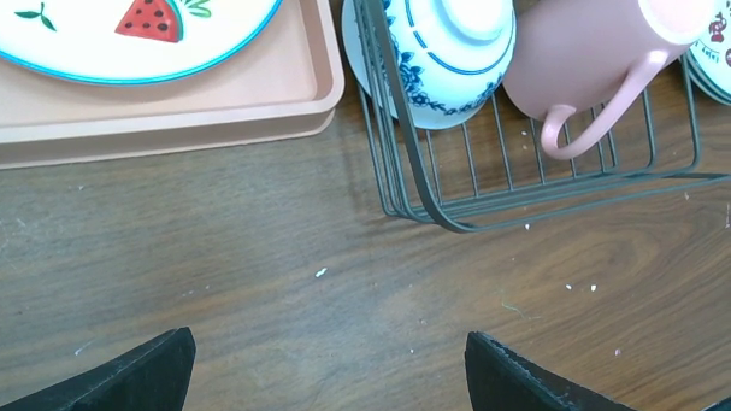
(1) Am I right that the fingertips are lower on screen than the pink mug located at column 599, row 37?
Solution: yes
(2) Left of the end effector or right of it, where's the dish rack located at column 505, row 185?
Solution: right
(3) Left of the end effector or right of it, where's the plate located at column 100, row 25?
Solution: left
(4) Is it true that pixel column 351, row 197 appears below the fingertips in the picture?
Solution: no
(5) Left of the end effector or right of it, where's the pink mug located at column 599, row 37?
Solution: right
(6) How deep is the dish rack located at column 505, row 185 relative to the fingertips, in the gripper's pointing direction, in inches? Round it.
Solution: 8
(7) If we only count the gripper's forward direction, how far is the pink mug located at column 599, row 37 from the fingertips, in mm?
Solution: 189
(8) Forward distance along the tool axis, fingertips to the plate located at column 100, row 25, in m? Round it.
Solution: 0.17
